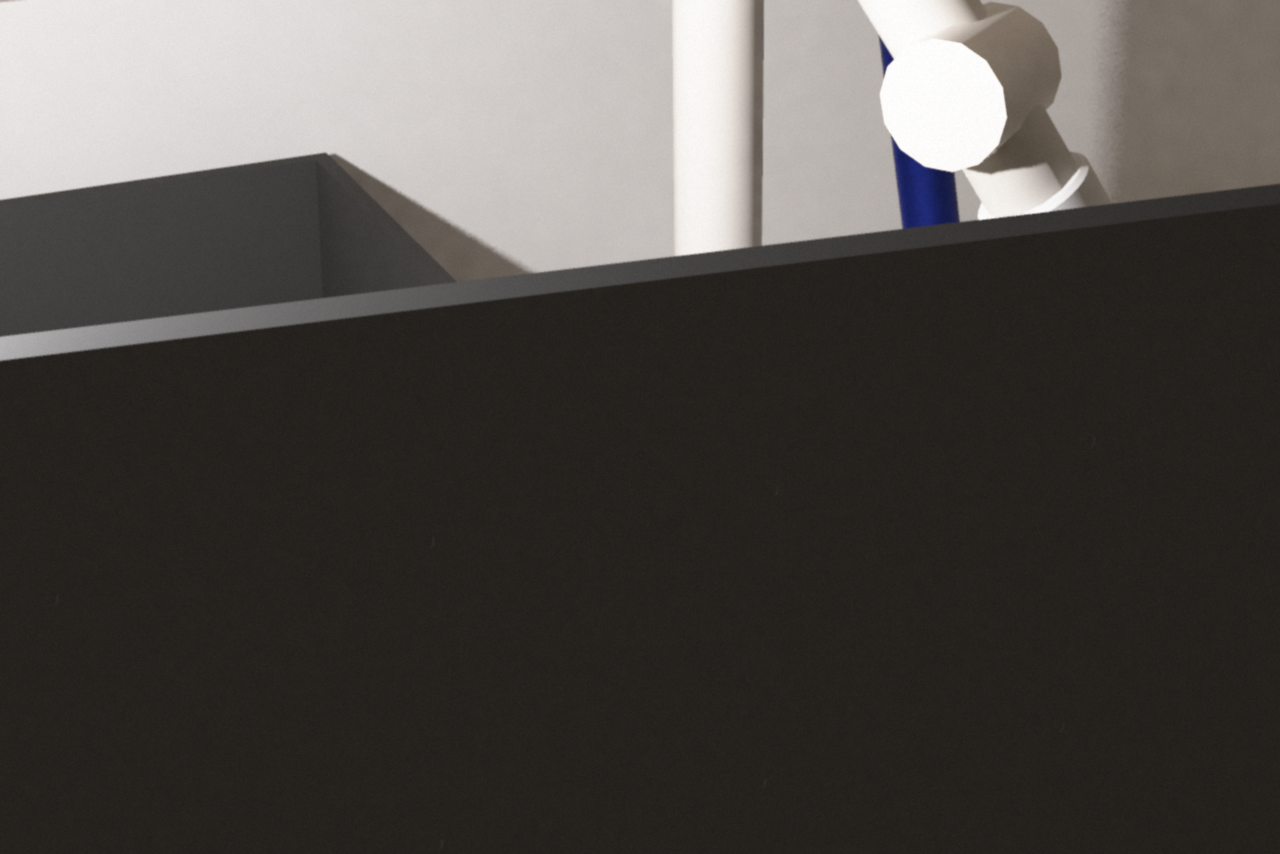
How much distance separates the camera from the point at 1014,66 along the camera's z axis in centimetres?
130.5

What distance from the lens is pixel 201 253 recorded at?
1.923m

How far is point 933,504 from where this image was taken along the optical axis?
3.329 ft

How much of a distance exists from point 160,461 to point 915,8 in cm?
59.2

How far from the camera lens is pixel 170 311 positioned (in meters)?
1.932

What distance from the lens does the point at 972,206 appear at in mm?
2197

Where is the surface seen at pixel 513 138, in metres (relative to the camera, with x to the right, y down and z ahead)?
(-0.104, -0.238, 2.024)

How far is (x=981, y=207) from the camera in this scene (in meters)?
1.381

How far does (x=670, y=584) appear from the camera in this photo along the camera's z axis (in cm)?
98.9

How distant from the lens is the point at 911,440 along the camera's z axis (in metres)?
0.997

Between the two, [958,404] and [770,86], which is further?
[770,86]

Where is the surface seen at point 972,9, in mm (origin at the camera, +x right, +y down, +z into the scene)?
(180, -226, 1328)

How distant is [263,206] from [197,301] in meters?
0.092

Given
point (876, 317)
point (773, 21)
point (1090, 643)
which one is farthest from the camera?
point (773, 21)

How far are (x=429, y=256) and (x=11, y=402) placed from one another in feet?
2.976

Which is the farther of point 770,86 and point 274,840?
point 770,86

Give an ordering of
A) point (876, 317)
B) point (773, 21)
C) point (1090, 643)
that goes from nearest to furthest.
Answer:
point (876, 317) < point (1090, 643) < point (773, 21)

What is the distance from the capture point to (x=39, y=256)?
1866 mm

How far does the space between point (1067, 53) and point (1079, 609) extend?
1183 mm

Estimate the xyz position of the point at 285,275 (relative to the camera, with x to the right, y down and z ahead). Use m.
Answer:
(-0.283, -0.121, 1.962)

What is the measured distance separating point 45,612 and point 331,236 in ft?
3.448

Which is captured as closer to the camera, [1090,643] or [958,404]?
[958,404]

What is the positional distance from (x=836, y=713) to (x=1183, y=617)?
16.6 cm
